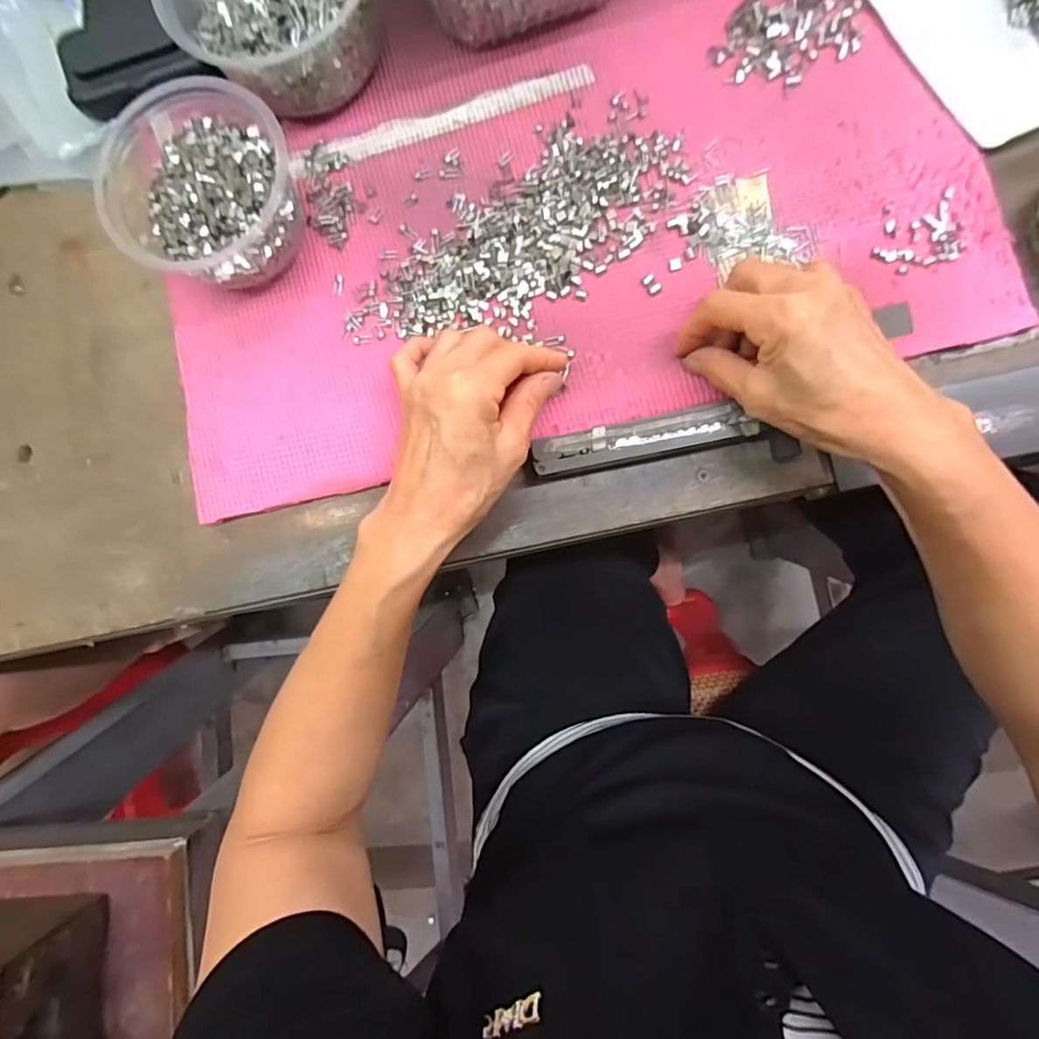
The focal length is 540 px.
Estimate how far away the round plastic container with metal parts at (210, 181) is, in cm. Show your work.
Edges: (204, 75), (204, 281)
Physical size ≈ 13.0 cm
Size in pixels = 281 - 75 = 206 px
Distance = focal length * physical size / size in pixels = 540 * 13.0 / 206 = 34.1 cm
